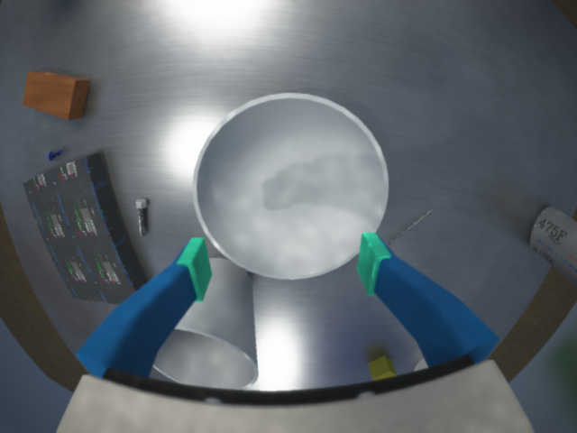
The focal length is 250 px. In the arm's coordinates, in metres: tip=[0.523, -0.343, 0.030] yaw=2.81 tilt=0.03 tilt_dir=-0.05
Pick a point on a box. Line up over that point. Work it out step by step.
Box: pixel (84, 231)
Where the gripper would land: (284, 202)
Offset right in the picture ≈ -0.194 m
Offset up in the picture ≈ -0.016 m
Picture right, in the arm's axes = (cos(yaw), sin(yaw)) = (cos(2.81), sin(2.81)) = (-0.946, 0.326)
Picture up, in the arm's axes = (-sin(yaw), cos(yaw)) = (-0.326, -0.946)
Move = offset right × picture right + offset up × picture up = -0.194 × (-0.946, 0.326) + (-0.016) × (-0.326, -0.946) = (0.189, -0.048) m
New position = tip + move = (0.523, -0.343) + (0.189, -0.048) = (0.712, -0.391) m
Distance to move = √(0.189² + (-0.048)²) = 0.195 m
Lined up already (within 0.02 m)? 0.195 ≥ 0.02, so no
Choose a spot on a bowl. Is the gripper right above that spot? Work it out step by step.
Bowl: pixel (289, 186)
Where the gripper would land: (284, 202)
Offset right in the picture ≈ 0.004 m
Offset up in the picture ≈ 0.012 m
Picture right, in the arm's axes = (cos(yaw), sin(yaw)) = (cos(2.81), sin(2.81)) = (-0.946, 0.326)
Picture up, in the arm's axes = (-sin(yaw), cos(yaw)) = (-0.326, -0.946)
Move = offset right × picture right + offset up × picture up = 0.004 × (-0.946, 0.326) + 0.012 × (-0.326, -0.946) = (-0.008, -0.010) m
New position = tip + move = (0.523, -0.343) + (-0.008, -0.010) = (0.515, -0.353) m
Distance to move = √((-0.008)² + (-0.010)²) = 0.013 m
Lined up (within 0.02 m)? 0.013 < 0.02, so yes
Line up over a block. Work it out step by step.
Block: pixel (56, 94)
Where the gripper would land: (284, 202)
Offset right in the picture ≈ -0.197 m
Offset up in the picture ≈ 0.115 m
Picture right, in the arm's axes = (cos(yaw), sin(yaw)) = (cos(2.81), sin(2.81)) = (-0.946, 0.326)
Picture up, in the arm's axes = (-sin(yaw), cos(yaw)) = (-0.326, -0.946)
Move = offset right × picture right + offset up × picture up = -0.197 × (-0.946, 0.326) + 0.115 × (-0.326, -0.946) = (0.149, -0.173) m
New position = tip + move = (0.523, -0.343) + (0.149, -0.173) = (0.672, -0.516) m
Distance to move = √(0.149² + (-0.173)²) = 0.228 m
Lined up already (within 0.02 m)? 0.228 ≥ 0.02, so no
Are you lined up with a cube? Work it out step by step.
Cube: pixel (381, 368)
Where the gripper would land: (284, 202)
Offset right in the picture ≈ 0.125 m
Offset up in the picture ≈ -0.234 m
Picture right, in the arm's axes = (cos(yaw), sin(yaw)) = (cos(2.81), sin(2.81)) = (-0.946, 0.326)
Picture up, in the arm's axes = (-sin(yaw), cos(yaw)) = (-0.326, -0.946)
Move = offset right × picture right + offset up × picture up = 0.125 × (-0.946, 0.326) + (-0.234) × (-0.326, -0.946) = (-0.042, 0.262) m
New position = tip + move = (0.523, -0.343) + (-0.042, 0.262) = (0.481, -0.081) m
Distance to move = √((-0.042)² + 0.262²) = 0.265 m
Lined up (within 0.02 m)? 0.265 ≥ 0.02, so no
